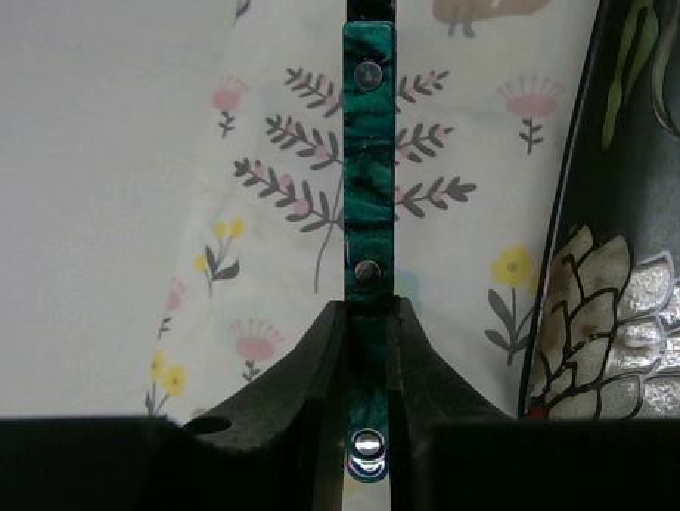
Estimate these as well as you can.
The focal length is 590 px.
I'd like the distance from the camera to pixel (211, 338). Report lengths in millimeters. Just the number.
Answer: 265
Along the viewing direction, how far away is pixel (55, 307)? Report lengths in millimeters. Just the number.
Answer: 316
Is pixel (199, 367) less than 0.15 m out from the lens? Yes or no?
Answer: No
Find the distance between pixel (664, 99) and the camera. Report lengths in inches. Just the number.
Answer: 6.9
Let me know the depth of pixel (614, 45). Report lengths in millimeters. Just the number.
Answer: 176
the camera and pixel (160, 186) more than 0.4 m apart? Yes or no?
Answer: No
